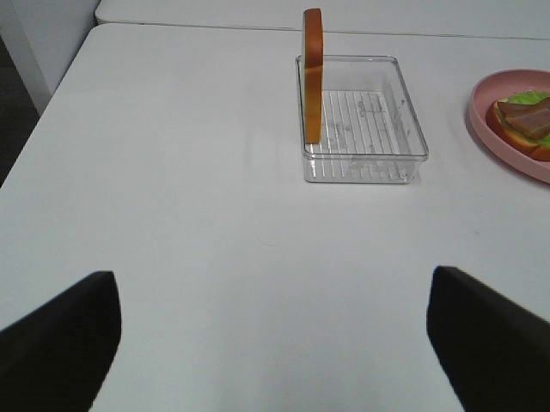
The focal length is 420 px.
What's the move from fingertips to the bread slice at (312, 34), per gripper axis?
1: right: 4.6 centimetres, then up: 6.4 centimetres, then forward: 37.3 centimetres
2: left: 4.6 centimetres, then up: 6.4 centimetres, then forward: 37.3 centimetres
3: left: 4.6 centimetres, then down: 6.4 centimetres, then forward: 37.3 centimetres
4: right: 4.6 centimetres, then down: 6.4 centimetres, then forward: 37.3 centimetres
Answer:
1
